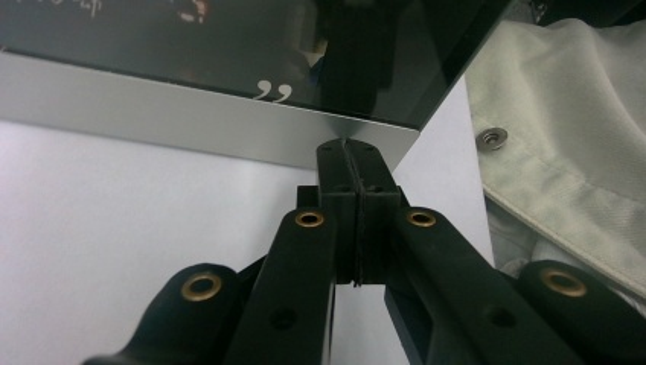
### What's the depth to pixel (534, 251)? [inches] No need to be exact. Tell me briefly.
Around 6 inches.

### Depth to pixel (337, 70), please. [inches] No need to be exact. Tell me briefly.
Roughly 3 inches.

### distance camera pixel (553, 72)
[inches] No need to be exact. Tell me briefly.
The depth is 8 inches.

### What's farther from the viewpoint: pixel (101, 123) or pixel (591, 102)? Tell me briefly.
I'd go with pixel (591, 102).

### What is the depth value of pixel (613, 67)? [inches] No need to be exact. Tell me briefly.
It's about 8 inches away.

